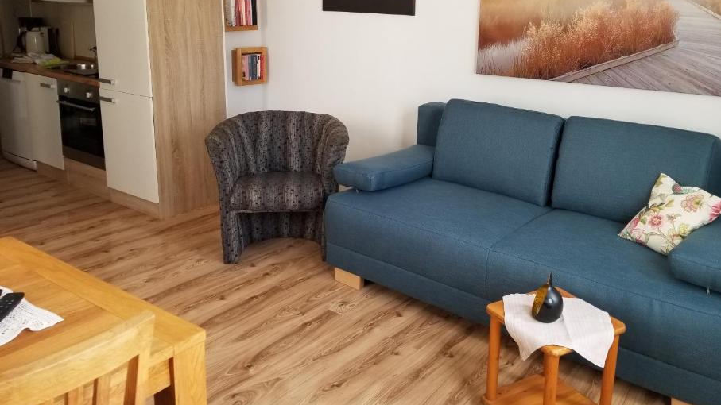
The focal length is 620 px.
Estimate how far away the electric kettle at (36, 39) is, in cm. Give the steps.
Endpoints: (36, 27), (36, 54)
Actual span ≈ 22.6 cm
Span in pixels = 54 − 27 = 27 px
Distance from the camera = focal length × actual span ÷ span in pixels = 620 × 22.6 ÷ 27 = 519.0 cm
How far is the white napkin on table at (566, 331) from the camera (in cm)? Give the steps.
Endpoints: (503, 324), (614, 335)
Actual span ≈ 36.3 cm
Span in pixels = √((614 − 503)² + (335 − 324)²) = 112 px
Distance from the camera = focal length × actual span ÷ span in pixels = 620 × 36.3 ÷ 112 = 200.9 cm
